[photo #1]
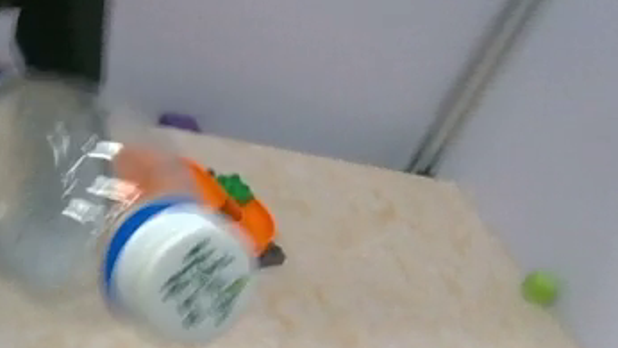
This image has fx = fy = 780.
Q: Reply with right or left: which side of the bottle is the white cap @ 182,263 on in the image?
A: right
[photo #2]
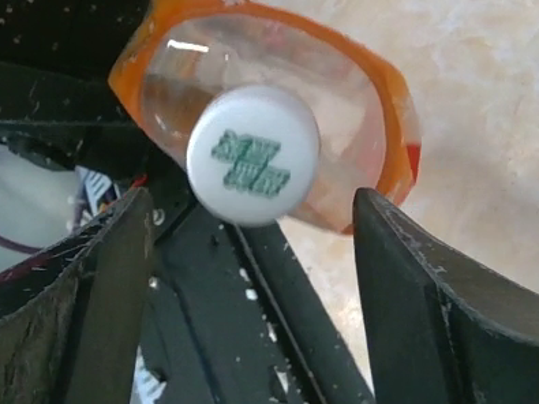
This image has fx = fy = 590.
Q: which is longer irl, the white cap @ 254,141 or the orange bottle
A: orange bottle
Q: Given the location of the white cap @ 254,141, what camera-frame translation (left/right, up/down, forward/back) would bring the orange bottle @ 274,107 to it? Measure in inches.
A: left 0.2, down 0.3, forward 0.0
